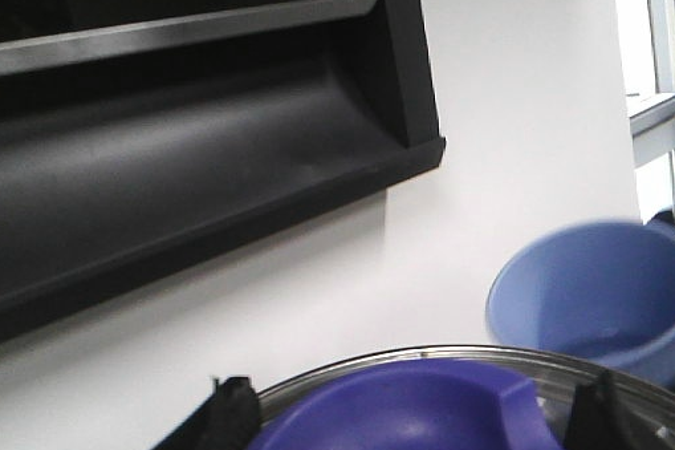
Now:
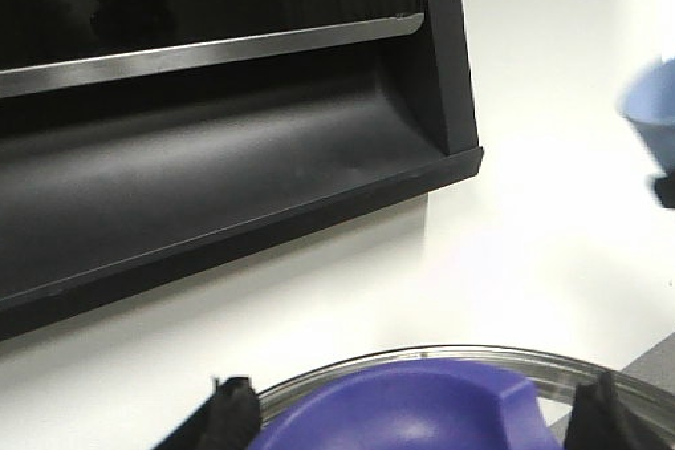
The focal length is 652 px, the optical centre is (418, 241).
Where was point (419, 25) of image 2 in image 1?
[372, 6]
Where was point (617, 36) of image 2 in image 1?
[576, 17]
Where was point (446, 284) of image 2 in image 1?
[410, 283]
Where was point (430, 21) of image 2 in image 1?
[384, 3]
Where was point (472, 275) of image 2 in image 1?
[437, 272]
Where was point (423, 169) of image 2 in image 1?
[382, 163]
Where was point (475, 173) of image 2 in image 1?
[437, 165]
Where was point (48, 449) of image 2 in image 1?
out of view
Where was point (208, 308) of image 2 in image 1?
[150, 325]
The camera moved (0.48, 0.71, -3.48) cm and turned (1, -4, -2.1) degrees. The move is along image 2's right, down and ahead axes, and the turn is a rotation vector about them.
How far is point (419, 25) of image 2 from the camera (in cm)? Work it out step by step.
Match in image 1: (372, 6)
Lens distortion: small
With the camera's turn undone = (372, 6) rotated by (-1, 4, 2.1) degrees = (426, 19)
Disparity in x = 426 - 419 = 7 px, too small to triangulate
Depth ~ 46.8 cm
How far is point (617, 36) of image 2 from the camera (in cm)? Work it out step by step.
Match in image 1: (576, 17)
Lens distortion: small
With the camera's turn undone = (576, 17) rotated by (-1, 4, 2.1) degrees = (632, 32)
Disparity in x = 632 - 617 = 15 px
Pixels from centre = 632 - 418 = 214 px
Depth = (focal length * move right - pixels from centre * move ahead) / disparity = (652 * 0.48 - 214 * (-3.48)) / 15 = (312.96 - (-744.72)) / 15 = 1057.68 / 15 = 70.5 cm
